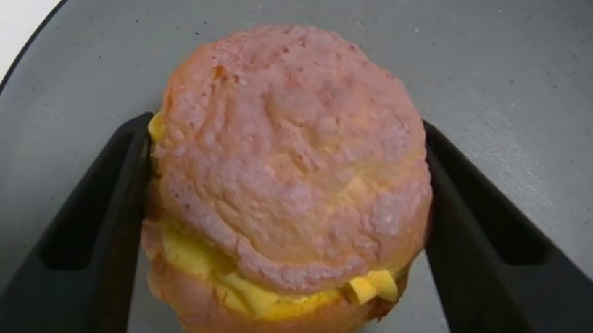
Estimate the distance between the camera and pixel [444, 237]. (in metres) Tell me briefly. Maybe 0.104 m.
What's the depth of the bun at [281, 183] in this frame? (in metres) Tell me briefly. Roughly 0.090 m from the viewpoint.
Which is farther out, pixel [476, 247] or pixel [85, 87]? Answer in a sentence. Pixel [85, 87] is the more distant one.
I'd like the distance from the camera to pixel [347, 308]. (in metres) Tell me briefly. Somewhere near 0.098 m.
